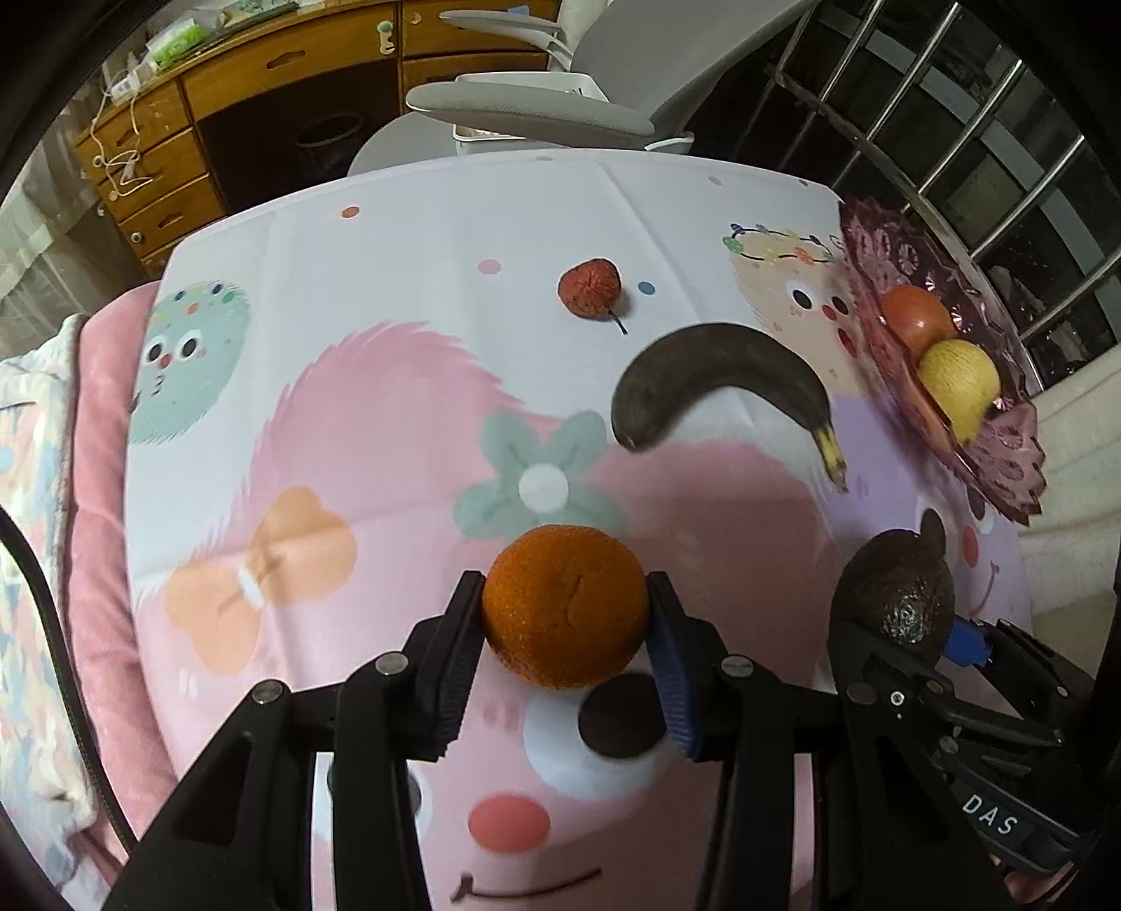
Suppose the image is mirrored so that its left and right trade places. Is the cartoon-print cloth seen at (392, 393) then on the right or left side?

Right.

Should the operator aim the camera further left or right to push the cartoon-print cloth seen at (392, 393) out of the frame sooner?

Right.

